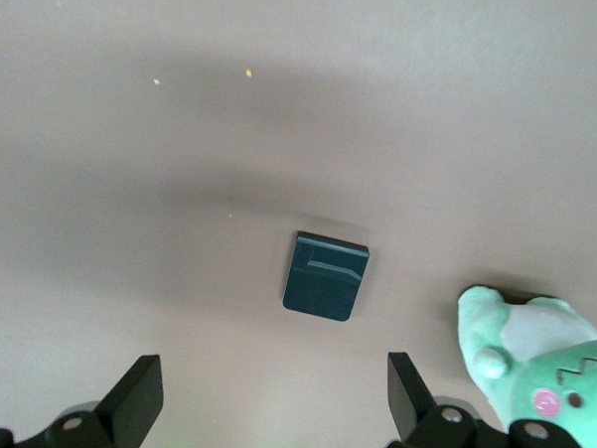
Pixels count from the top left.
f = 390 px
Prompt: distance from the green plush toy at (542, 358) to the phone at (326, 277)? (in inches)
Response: 7.2in

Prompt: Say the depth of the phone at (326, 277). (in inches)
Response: 14.6in

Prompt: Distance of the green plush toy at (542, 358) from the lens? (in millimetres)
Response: 261mm

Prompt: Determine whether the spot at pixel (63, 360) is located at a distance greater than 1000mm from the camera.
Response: no

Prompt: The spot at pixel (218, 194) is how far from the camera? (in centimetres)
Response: 36.6cm

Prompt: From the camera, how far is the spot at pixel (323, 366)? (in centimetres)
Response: 43.2cm

